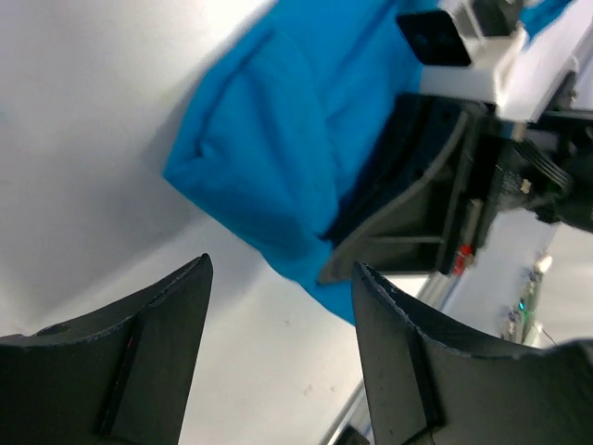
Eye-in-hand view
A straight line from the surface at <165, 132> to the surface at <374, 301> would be 10.6 centimetres long.
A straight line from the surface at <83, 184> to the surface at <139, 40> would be 5.7 centimetres long.
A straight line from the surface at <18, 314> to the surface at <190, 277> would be 6.9 centimetres long.
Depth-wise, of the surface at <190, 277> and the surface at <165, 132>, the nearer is the surface at <190, 277>.
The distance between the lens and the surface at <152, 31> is 13.3 centimetres.
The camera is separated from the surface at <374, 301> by 10.7 centimetres.
